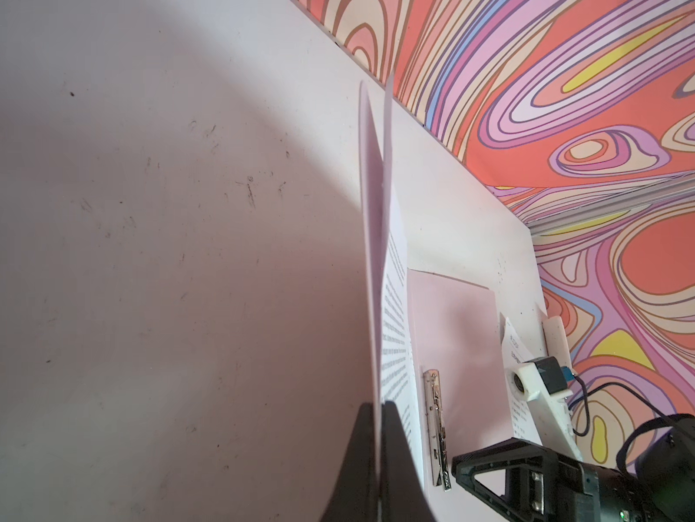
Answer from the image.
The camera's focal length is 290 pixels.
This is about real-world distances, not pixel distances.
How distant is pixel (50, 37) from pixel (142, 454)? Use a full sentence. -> The real-world distance between pixel (142, 454) and pixel (50, 37) is approximately 19.7 cm.
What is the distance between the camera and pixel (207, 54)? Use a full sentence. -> The camera sees pixel (207, 54) at a depth of 21.5 cm.
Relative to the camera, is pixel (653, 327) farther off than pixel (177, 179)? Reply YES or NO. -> YES
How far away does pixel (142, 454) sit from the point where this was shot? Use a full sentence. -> In this image, the depth of pixel (142, 454) is roughly 14.7 cm.
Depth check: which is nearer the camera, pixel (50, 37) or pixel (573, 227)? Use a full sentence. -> Between pixel (50, 37) and pixel (573, 227), the one closer to the camera is pixel (50, 37).
